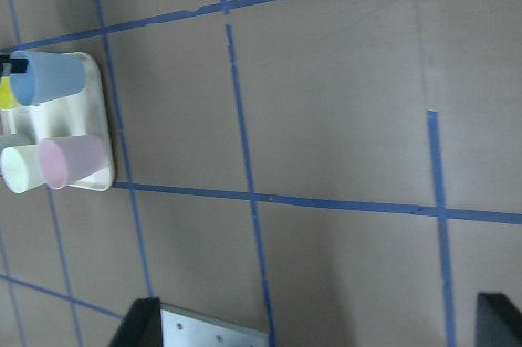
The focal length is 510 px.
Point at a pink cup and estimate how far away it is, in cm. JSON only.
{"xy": [72, 158], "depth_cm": 74.5}
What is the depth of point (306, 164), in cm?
59.3
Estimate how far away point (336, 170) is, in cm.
57.0
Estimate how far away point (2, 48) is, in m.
0.934
